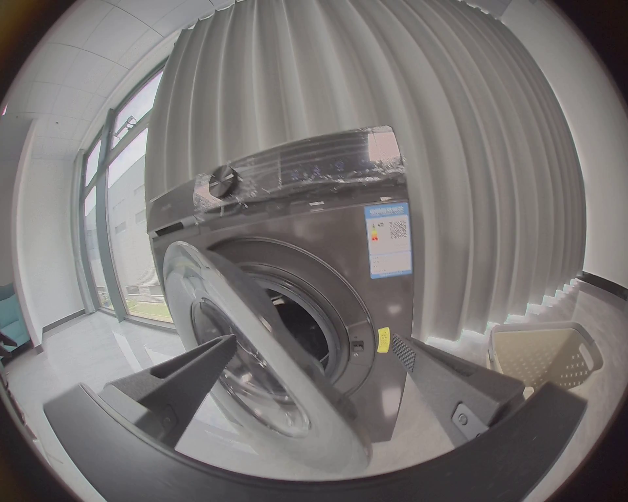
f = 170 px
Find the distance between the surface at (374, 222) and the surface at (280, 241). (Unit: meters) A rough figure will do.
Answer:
0.15 m
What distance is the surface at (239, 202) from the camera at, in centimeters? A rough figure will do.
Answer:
26 cm
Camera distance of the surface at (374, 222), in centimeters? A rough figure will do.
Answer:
24 cm
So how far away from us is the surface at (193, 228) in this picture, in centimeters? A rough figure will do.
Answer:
30 cm
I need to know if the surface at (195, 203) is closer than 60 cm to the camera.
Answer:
Yep
